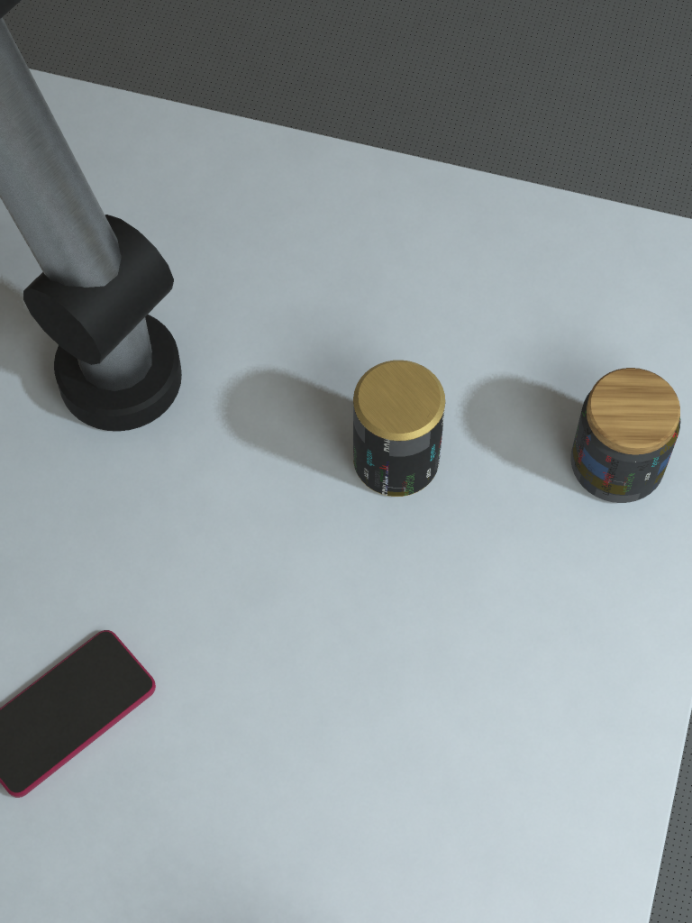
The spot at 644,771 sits 4.3 ft from the camera.
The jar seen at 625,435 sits 4.4 ft from the camera.
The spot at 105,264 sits 4.3 ft from the camera.
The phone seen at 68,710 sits 4.4 ft from the camera.
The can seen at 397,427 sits 4.4 ft from the camera.
